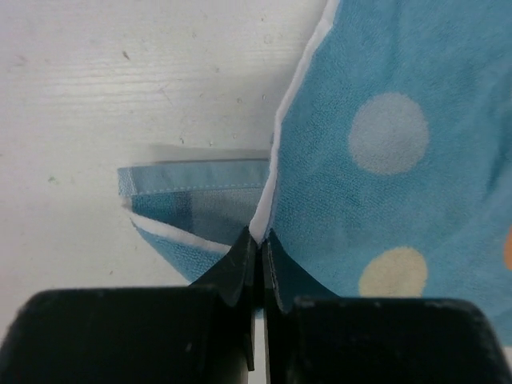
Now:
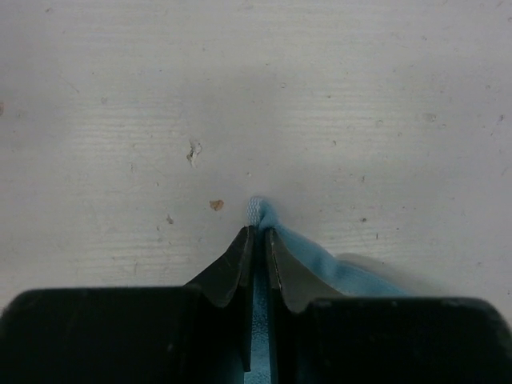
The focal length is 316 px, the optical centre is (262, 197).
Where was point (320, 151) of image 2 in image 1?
out of view
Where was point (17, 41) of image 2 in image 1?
out of view
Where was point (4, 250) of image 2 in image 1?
out of view
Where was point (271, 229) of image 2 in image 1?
on the gripper
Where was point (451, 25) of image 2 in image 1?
out of view
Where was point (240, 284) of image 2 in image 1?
on the gripper
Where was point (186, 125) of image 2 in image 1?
out of view
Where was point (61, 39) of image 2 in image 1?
out of view
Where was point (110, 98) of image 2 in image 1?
out of view
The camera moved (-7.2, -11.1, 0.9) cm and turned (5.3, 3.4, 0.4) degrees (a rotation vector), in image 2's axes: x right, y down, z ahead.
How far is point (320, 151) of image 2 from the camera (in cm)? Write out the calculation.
Match in image 1: out of view, so can't triangulate
Estimated depth ≈ 14.7 cm
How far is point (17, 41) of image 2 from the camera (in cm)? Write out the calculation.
Match in image 1: out of view, so can't triangulate
Estimated depth ≈ 13.4 cm
